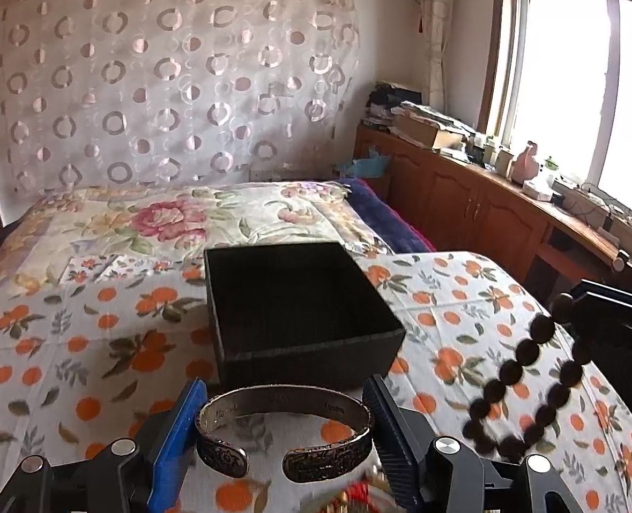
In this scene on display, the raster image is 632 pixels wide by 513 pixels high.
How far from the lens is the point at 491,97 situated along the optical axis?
5.365 feet

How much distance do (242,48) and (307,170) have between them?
93.9 centimetres

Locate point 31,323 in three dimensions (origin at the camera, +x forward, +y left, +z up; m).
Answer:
(0.227, 0.276, -0.055)

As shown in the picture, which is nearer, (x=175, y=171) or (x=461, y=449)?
(x=461, y=449)

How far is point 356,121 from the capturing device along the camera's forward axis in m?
2.213

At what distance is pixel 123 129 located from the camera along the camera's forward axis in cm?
161.3

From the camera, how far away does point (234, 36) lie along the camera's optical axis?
5.283 feet

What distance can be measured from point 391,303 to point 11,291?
79.1 cm

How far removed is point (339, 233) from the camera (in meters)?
1.112

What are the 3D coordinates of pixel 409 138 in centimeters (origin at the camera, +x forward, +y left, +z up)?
(184.5, -56.4, 71.7)

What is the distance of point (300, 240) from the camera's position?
1006 mm

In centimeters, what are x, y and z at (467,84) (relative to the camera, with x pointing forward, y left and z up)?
(176.3, -98.9, 113.5)

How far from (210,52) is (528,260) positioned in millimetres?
1966

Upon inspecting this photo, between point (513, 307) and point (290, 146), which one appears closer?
point (513, 307)

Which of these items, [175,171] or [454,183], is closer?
[454,183]

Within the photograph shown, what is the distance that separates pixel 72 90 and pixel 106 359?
197.4 centimetres

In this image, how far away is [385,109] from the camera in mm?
2045

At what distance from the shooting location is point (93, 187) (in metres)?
1.687

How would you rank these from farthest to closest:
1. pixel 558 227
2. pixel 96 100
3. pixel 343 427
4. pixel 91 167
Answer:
pixel 91 167
pixel 96 100
pixel 558 227
pixel 343 427

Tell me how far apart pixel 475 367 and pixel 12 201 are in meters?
2.402

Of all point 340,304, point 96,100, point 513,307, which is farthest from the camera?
point 96,100

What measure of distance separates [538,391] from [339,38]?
2.232 m

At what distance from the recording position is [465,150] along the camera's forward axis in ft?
5.683
